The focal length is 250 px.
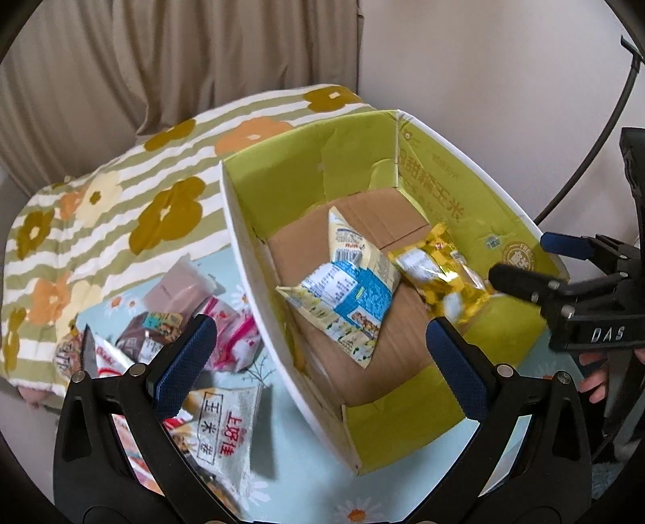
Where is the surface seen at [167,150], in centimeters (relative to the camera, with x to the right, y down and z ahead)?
(-64.2, -39.7, 81.8)

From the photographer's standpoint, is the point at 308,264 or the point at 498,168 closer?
the point at 308,264

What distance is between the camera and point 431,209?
0.33 metres

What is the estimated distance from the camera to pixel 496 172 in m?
0.69

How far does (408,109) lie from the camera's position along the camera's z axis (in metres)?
0.99

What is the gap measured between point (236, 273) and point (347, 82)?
1350 mm

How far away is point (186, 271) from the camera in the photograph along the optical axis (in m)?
0.30

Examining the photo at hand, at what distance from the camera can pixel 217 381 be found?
24.8 centimetres

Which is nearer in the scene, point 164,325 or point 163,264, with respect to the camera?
point 164,325

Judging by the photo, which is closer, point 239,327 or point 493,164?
point 239,327

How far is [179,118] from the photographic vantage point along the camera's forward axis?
3.284 feet

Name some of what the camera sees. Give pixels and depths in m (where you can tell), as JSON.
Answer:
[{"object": "blue-and-cream bag", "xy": [346, 298]}, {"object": "striped flowered blanket", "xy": [133, 193], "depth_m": 0.699}, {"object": "pale blue cloth", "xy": [290, 463]}, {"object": "white packet", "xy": [226, 431]}, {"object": "yellow bag", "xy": [439, 265]}, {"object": "box", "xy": [246, 258]}]

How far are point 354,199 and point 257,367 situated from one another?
0.874 ft

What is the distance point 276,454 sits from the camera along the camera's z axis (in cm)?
20.1

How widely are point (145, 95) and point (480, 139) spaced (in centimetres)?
141.9

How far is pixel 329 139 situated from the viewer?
1.007ft

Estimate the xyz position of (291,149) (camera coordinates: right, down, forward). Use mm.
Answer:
(-40, -121, 290)

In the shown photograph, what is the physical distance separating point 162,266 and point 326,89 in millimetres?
1040
